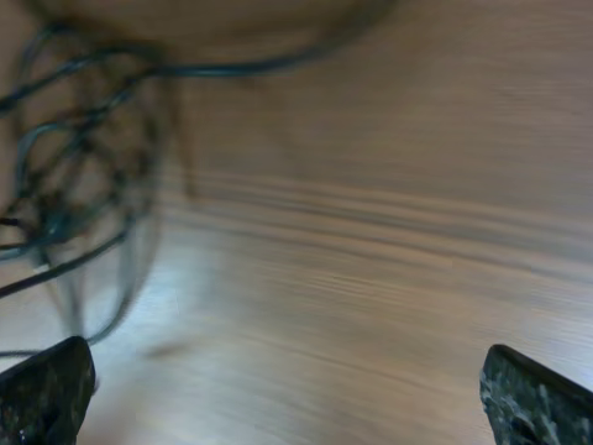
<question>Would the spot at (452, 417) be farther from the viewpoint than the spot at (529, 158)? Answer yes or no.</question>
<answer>Yes</answer>
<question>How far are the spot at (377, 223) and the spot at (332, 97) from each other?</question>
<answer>About 6.8 centimeters</answer>
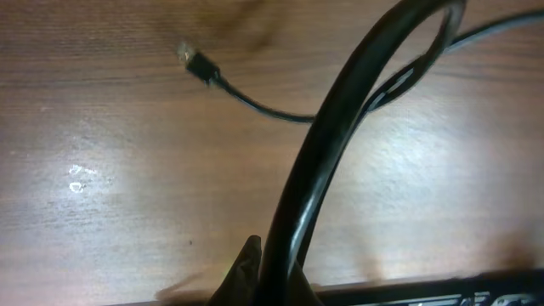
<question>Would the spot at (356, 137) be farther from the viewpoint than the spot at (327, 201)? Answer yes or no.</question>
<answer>No</answer>
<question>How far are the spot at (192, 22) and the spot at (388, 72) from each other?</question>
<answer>About 15.7 centimeters</answer>
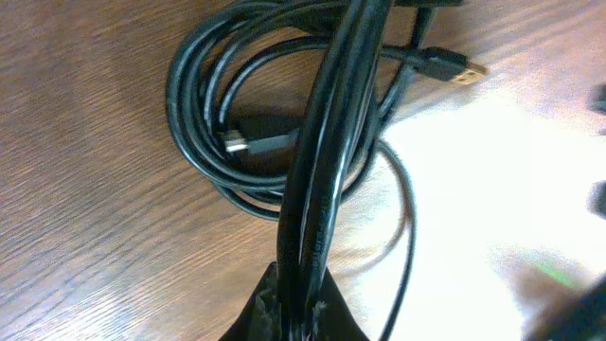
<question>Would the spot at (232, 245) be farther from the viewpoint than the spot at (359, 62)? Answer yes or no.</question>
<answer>Yes</answer>
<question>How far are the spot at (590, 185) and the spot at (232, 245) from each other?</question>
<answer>About 34.9 centimeters</answer>
